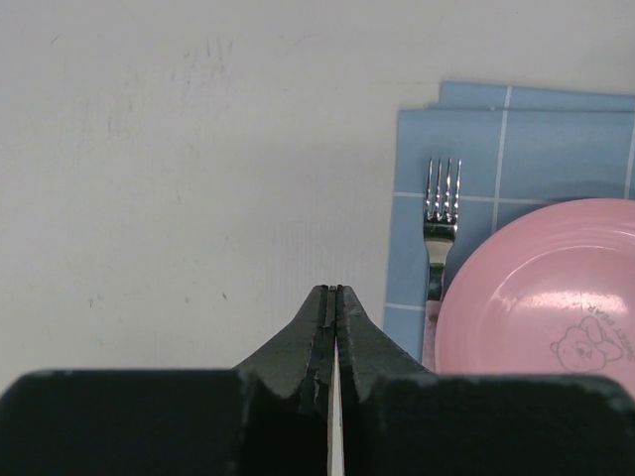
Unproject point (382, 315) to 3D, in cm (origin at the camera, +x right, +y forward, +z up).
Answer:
(5.1, 32.2, -5.6)

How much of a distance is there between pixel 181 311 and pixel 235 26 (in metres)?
0.243

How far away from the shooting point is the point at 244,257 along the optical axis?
35.5 cm

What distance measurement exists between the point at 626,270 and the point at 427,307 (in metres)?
0.133

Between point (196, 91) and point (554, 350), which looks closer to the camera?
point (554, 350)

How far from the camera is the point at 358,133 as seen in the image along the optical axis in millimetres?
329

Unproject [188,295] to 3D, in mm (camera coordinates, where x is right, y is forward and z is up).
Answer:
(-106, 370, -45)

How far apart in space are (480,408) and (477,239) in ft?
0.956

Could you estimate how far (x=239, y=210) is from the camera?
0.357 metres

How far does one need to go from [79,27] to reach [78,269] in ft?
0.722

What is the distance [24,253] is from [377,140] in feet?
1.143

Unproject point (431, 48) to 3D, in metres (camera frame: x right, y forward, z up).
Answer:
(0.087, 0.314, 0.144)

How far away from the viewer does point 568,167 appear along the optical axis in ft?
0.932

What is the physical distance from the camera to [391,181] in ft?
1.057

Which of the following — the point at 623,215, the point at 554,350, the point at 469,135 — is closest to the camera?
the point at 623,215

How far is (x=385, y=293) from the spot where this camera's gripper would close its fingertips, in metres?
0.179

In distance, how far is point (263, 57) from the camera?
35.1 cm

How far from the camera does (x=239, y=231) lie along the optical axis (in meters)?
0.357

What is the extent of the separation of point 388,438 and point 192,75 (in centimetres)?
38.7

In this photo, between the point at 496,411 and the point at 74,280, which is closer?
the point at 496,411

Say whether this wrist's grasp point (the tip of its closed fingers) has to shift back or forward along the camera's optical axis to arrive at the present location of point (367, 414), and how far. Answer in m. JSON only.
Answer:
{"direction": "back", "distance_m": 0.110}

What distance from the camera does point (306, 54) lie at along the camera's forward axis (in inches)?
13.44

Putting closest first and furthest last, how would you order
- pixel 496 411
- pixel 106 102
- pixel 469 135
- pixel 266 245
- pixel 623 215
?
pixel 496 411, pixel 623 215, pixel 469 135, pixel 266 245, pixel 106 102

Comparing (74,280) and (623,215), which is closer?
(623,215)

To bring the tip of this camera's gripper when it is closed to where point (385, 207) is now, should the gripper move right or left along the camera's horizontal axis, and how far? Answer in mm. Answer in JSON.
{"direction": "right", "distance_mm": 41}

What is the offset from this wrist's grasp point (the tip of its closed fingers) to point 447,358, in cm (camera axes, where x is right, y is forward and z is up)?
(7.7, 13.8, -7.1)

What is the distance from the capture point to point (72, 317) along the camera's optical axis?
1.324ft
